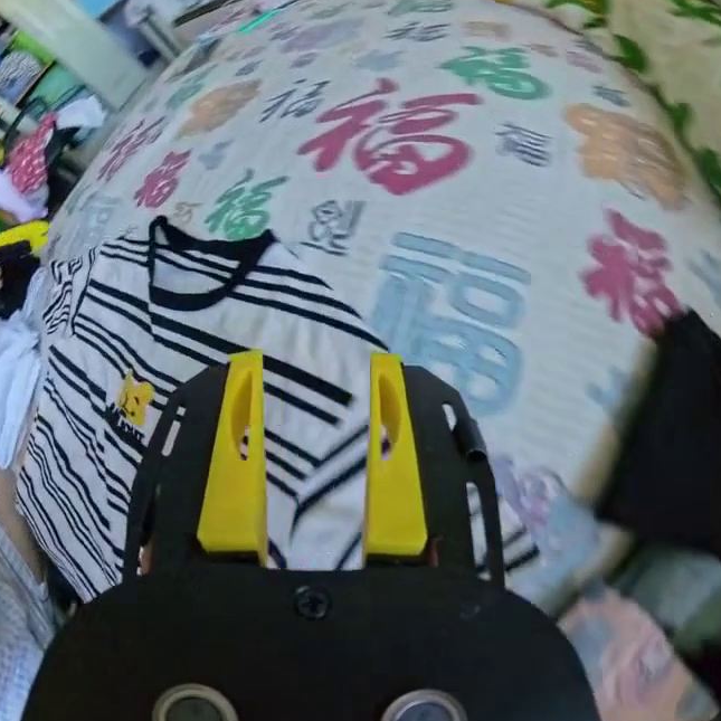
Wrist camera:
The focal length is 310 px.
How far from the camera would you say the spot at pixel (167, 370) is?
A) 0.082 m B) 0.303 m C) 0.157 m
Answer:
B
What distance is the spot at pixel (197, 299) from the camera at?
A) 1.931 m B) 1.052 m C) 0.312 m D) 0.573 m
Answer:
C
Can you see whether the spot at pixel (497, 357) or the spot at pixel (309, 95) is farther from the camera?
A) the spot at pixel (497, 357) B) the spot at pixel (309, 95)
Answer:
B
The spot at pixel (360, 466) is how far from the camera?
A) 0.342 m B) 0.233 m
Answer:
B
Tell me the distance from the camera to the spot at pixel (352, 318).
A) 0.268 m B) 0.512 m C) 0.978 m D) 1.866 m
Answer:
A
